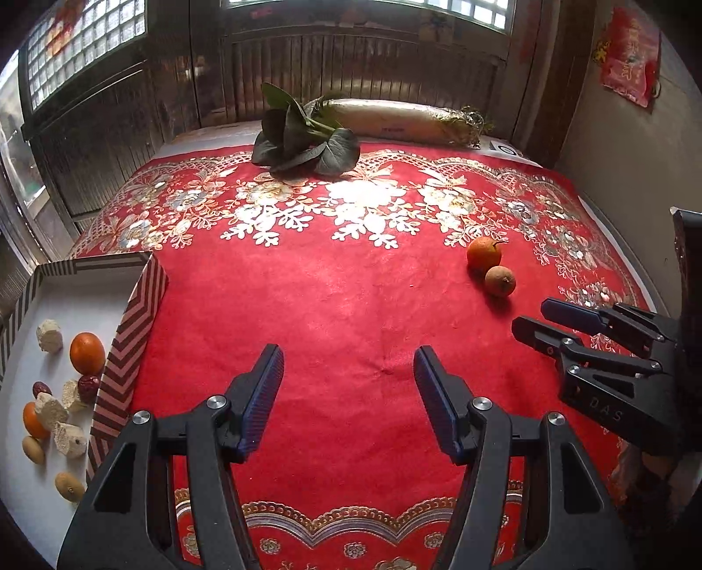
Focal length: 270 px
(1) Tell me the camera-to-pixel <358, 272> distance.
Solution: Approx. 21.7 cm.
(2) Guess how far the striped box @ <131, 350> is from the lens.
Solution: Approx. 13.9 cm.
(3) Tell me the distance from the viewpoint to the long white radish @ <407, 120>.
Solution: Approx. 37.0 cm.
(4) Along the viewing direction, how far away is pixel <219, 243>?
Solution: Approx. 23.0 cm.
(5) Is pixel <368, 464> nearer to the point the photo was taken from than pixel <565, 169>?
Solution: Yep.
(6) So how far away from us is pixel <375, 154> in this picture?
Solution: Approx. 35.9 cm.
